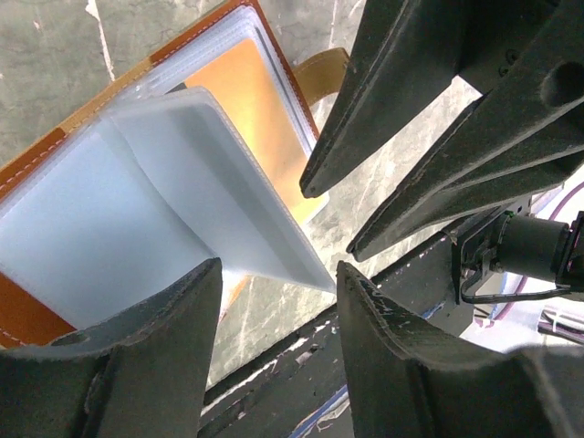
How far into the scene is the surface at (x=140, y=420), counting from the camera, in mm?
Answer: Looks like 70 mm.
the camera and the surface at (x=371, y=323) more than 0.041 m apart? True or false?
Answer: true
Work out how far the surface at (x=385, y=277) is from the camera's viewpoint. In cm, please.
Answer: I'd estimate 29.6 cm.
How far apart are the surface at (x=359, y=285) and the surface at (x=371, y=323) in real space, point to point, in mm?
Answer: Around 26 mm.
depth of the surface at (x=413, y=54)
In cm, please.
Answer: About 12.2 cm.
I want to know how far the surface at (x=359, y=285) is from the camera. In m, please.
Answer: 0.111 m or so.
